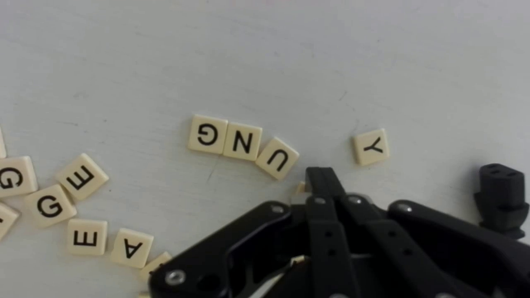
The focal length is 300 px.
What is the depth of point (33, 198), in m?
0.15
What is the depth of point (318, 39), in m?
0.17
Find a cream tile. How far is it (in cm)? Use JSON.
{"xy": [50, 207], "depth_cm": 15.7}
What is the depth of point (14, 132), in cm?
15.3
